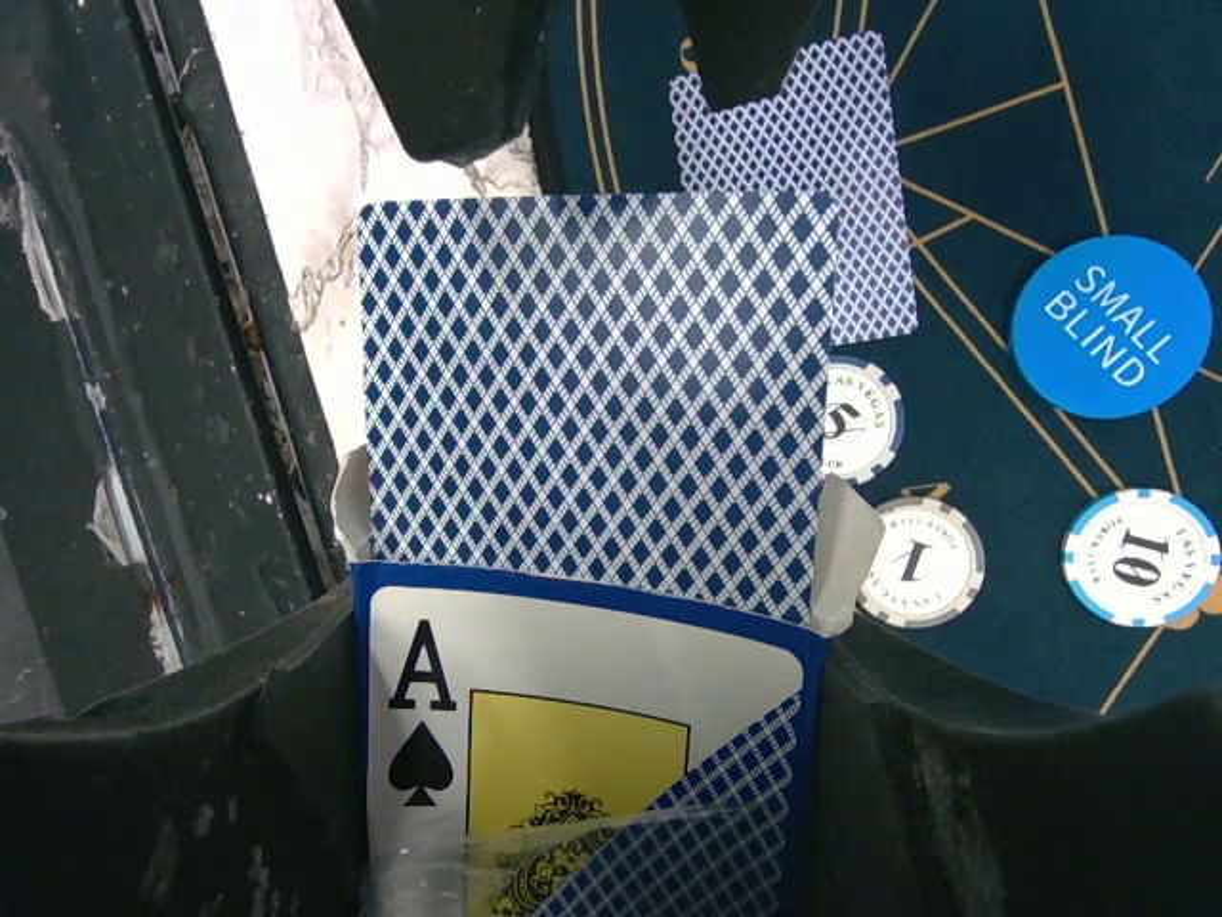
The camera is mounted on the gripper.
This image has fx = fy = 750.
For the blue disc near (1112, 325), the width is 5 cm.
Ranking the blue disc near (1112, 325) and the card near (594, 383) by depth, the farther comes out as the blue disc.
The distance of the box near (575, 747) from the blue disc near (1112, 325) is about 19 cm.
